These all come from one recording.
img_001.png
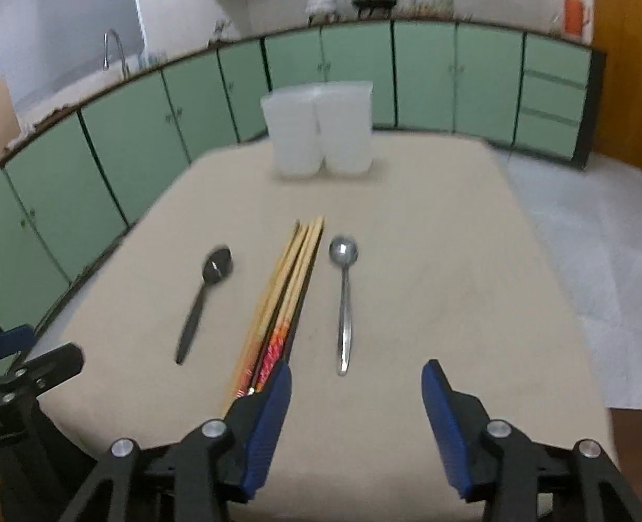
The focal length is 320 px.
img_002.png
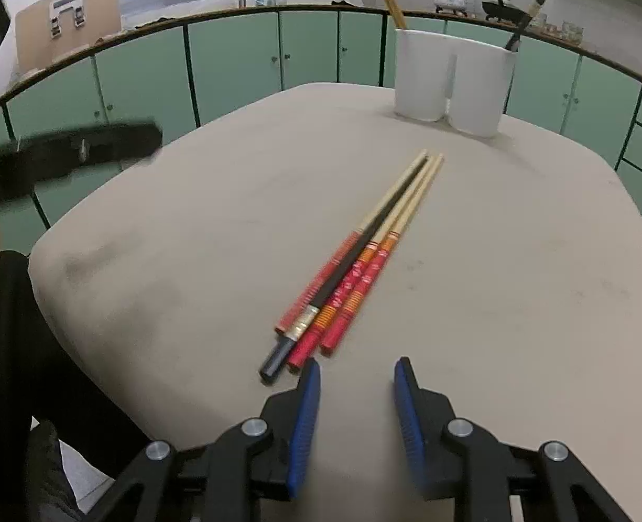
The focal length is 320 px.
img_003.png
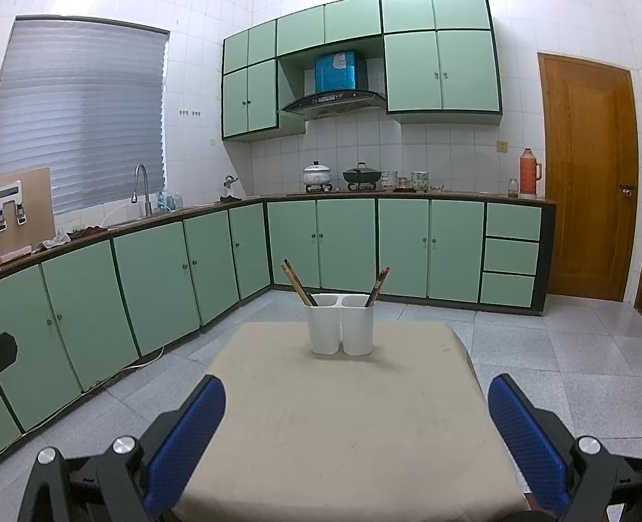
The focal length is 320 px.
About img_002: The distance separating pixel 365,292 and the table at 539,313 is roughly 0.100 m.
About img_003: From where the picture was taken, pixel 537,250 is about 1.716 m away.
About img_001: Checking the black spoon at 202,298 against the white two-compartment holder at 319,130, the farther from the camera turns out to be the white two-compartment holder.
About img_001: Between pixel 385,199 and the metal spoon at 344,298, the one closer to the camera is the metal spoon at 344,298.
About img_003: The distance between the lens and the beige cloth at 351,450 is 0.427 m.
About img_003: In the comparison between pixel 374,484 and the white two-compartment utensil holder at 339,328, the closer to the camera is pixel 374,484.
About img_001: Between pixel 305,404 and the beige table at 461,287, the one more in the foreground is pixel 305,404.
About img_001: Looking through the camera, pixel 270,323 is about 0.272 m away.
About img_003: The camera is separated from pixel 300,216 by 2.479 m.
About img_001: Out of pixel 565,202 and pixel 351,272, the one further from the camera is pixel 565,202.
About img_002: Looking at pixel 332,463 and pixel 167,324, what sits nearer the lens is pixel 332,463.
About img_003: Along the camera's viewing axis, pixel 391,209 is 2.129 m out.
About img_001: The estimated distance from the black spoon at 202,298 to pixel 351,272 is 0.152 m.
